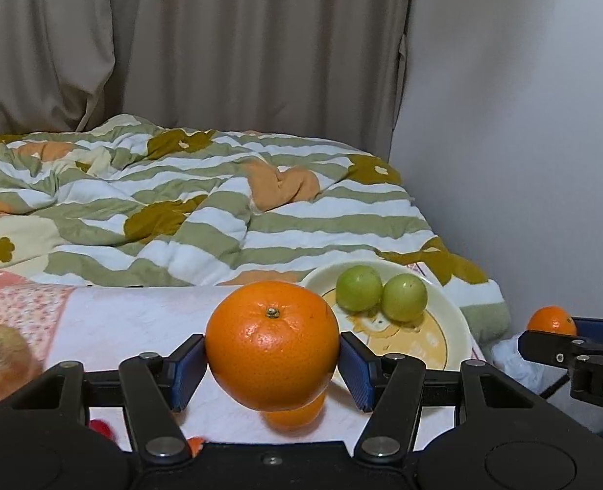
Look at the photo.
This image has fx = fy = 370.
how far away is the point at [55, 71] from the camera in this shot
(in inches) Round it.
About 40 in from the camera.
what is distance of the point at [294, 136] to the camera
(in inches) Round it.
Approximately 55 in.
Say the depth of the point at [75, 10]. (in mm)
Approximately 891 mm.
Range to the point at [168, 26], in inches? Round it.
About 44 in.
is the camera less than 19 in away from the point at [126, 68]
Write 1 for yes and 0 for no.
0
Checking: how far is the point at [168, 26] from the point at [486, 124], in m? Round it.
About 1.13 m.
